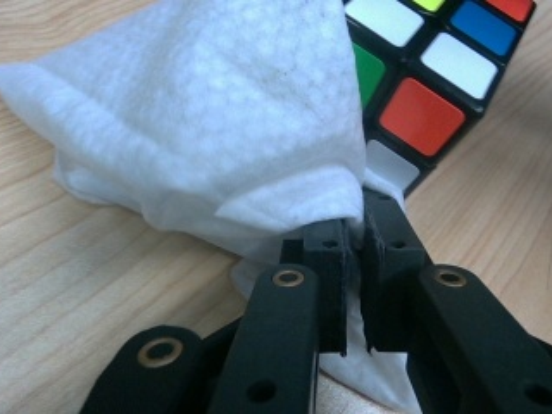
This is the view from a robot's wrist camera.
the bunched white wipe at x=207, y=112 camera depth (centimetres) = 7.4
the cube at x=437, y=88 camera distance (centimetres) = 7.4
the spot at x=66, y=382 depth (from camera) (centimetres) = 8.5
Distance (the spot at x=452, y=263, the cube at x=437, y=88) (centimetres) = 6.5
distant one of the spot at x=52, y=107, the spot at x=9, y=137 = spot at x=9, y=137
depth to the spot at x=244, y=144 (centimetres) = 7.6
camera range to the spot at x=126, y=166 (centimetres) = 8.1
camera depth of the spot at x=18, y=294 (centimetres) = 9.2
